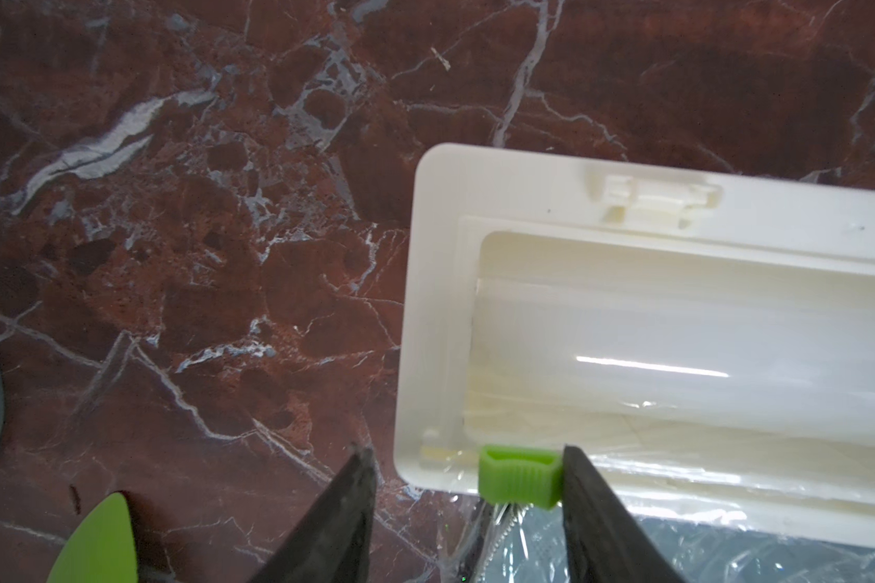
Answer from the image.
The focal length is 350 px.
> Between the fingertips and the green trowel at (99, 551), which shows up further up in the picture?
the fingertips
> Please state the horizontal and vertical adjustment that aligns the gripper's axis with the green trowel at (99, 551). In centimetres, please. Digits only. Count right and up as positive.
(-19.5, -12.1)
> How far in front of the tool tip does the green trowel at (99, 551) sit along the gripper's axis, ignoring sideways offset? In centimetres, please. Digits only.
4.0
